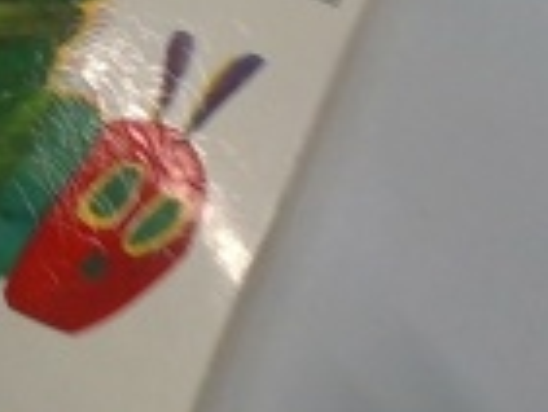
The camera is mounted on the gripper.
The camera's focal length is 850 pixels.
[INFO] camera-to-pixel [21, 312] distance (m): 0.149
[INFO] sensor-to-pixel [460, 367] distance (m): 0.152
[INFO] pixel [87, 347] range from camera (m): 0.146
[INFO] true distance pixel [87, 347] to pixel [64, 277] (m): 0.013
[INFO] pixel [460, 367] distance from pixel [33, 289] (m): 0.078
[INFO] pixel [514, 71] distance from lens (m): 0.181
